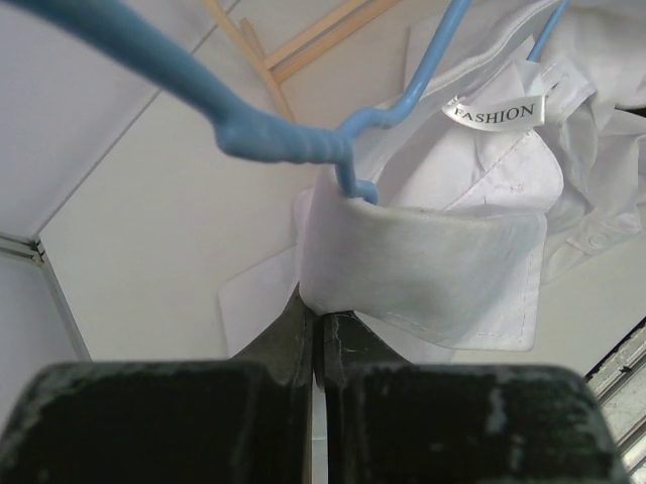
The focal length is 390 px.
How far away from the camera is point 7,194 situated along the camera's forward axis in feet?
2.132

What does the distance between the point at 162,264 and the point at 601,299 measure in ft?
1.692

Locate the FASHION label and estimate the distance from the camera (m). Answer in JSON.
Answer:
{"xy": [495, 116], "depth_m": 0.145}

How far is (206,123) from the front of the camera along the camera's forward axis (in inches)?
23.68

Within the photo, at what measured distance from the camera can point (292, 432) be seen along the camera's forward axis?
0.177 feet

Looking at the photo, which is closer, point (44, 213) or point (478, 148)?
point (478, 148)

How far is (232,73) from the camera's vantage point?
610mm

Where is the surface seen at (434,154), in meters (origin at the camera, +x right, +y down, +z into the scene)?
(0.039, -0.032, 0.141)

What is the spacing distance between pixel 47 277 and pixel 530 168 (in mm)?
778

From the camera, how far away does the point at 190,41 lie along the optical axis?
0.681m

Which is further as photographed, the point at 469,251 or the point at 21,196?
the point at 21,196

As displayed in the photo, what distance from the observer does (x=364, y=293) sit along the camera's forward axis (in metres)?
0.104

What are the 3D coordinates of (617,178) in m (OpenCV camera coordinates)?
(0.240, -0.053, 0.320)

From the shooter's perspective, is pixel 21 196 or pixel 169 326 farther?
pixel 21 196

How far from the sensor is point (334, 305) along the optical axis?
0.113 m

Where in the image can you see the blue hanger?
[284, 141]

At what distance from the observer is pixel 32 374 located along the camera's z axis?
0.536 m

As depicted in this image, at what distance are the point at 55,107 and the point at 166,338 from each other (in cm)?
41.5

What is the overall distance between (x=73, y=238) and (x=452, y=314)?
0.708 metres
